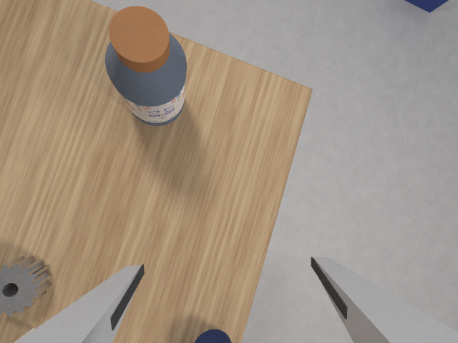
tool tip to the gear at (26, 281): 17.1 centimetres
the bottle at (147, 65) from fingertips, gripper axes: 4.3 centimetres left; 10.2 centimetres up; 2.4 centimetres forward
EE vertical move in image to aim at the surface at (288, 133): up
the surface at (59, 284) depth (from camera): 22.5 centimetres
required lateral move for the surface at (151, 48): left
